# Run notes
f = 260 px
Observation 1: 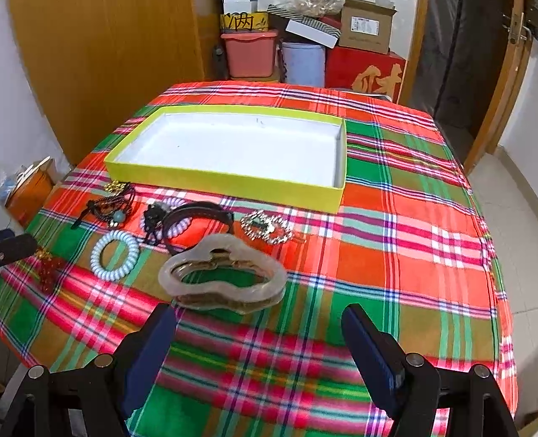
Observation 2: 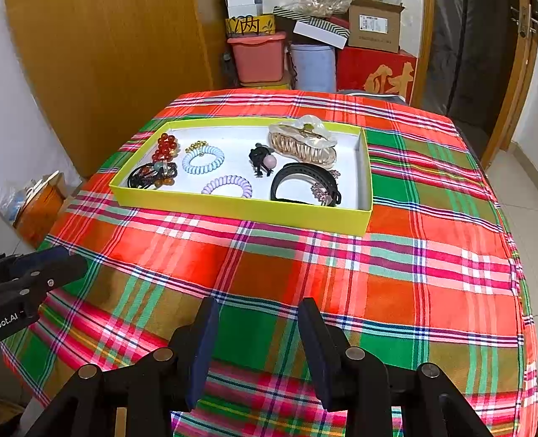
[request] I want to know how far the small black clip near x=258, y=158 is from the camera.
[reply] 0.278 m.
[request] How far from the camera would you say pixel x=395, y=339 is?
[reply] About 0.160 m.
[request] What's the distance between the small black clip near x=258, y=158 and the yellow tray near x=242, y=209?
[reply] Best guess: 0.075 m.
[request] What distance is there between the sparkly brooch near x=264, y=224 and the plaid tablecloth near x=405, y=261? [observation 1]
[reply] About 0.136 m apart.
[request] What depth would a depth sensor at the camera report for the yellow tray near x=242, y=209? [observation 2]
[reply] It's roughly 0.233 m from the lens.
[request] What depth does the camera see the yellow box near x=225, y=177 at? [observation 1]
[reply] Its depth is about 0.247 m.
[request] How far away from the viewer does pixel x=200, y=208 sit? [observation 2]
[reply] About 0.244 m from the camera.
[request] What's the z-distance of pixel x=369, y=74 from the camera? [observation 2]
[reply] Estimated at 0.986 m.
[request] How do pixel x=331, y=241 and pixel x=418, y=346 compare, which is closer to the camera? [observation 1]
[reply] Closer: pixel x=418, y=346
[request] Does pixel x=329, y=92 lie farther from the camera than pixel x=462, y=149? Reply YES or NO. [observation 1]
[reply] NO
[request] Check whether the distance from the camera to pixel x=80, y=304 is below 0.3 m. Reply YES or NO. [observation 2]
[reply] YES
